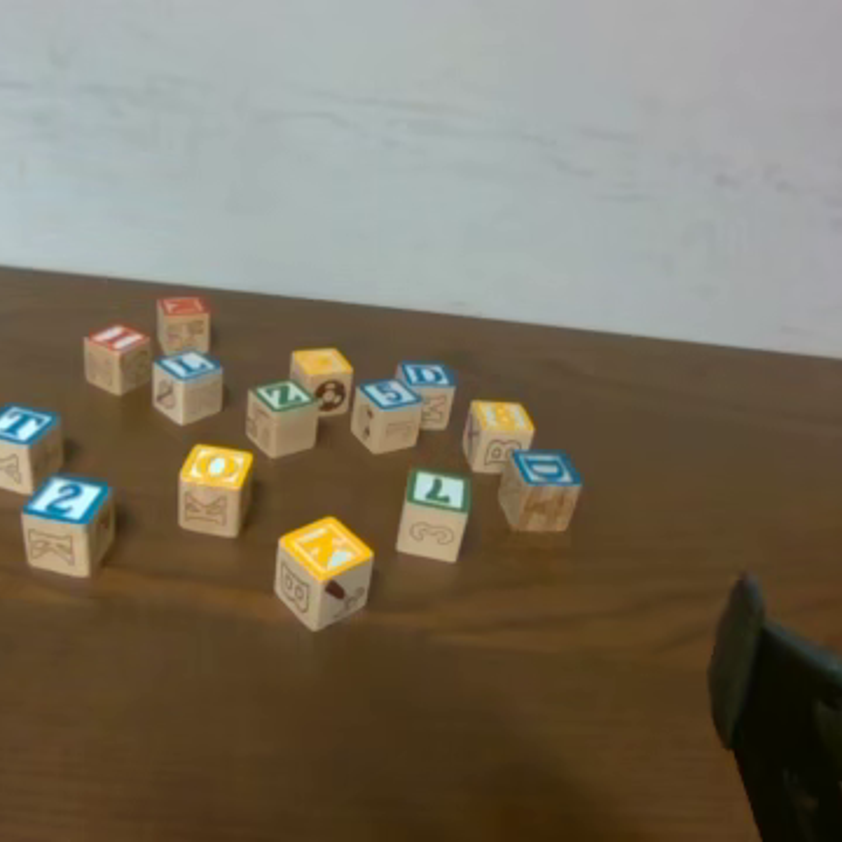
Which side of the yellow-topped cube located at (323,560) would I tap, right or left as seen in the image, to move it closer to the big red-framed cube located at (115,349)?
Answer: right
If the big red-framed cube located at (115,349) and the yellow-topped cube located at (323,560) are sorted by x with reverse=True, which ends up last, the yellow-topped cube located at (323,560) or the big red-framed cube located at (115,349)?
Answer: the big red-framed cube
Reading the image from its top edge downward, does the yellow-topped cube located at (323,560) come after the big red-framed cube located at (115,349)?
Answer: yes
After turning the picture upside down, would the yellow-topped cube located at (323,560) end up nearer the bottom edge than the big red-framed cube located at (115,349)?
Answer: no
